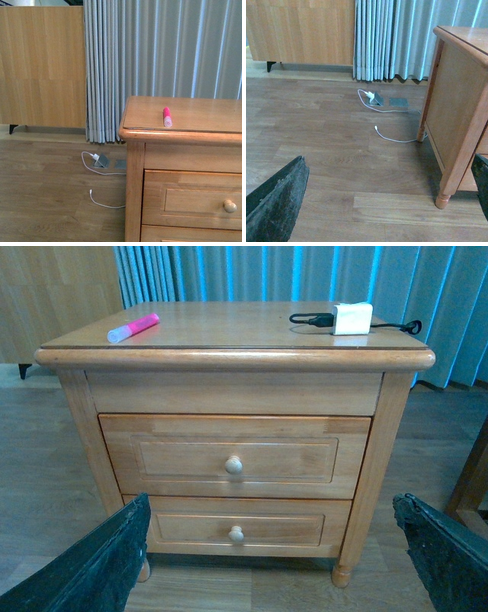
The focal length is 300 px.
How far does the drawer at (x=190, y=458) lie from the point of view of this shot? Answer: 0.450 m
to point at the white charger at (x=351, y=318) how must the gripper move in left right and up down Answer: 0.131 m to the right / 0.001 m up
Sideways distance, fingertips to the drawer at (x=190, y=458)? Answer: 0.088 m to the left
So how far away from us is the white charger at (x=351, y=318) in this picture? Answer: 0.394 m
